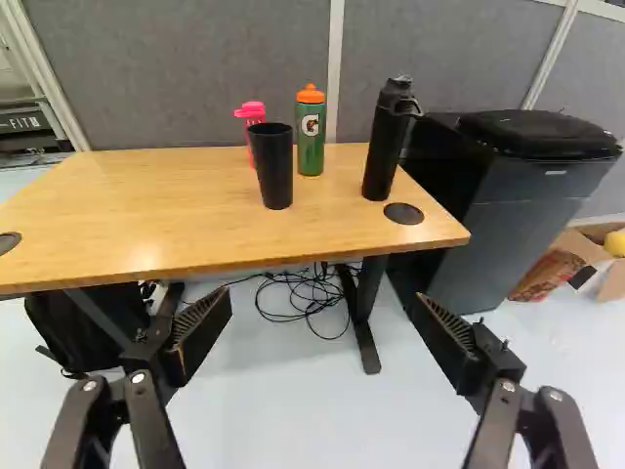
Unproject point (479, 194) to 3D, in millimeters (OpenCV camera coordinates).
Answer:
(457, -141, 671)

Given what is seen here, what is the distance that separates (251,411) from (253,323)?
0.339m

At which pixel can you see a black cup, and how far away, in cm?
(272, 166), 46.9 cm

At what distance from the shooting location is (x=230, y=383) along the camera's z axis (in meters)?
0.858

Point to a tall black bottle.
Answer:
(387,141)

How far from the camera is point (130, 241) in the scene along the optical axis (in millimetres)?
442

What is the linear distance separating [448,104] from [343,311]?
38.60 inches

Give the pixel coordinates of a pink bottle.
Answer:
(252, 119)

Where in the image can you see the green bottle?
(310,148)

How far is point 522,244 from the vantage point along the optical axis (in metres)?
0.854

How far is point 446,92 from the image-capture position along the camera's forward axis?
89.0cm

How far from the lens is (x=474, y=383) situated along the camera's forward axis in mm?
112

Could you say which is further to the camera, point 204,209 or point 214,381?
point 214,381

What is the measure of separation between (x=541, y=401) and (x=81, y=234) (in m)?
0.676

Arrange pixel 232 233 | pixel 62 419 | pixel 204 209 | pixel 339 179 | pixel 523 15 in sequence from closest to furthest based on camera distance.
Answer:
pixel 62 419, pixel 232 233, pixel 204 209, pixel 339 179, pixel 523 15

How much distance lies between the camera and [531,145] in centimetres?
58.6

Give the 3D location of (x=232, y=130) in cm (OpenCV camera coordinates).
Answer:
(-32.1, -41.2, 84.5)

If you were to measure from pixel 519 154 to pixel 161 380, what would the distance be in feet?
2.720

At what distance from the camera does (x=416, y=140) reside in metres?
0.938

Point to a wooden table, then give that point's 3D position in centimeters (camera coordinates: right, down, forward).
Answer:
(147, 215), at (-38.1, -6.2, 50.9)

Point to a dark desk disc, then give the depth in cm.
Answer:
[402, 213], 55.0 cm

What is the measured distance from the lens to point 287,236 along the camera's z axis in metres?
0.472

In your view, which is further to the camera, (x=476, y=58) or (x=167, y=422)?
(x=476, y=58)
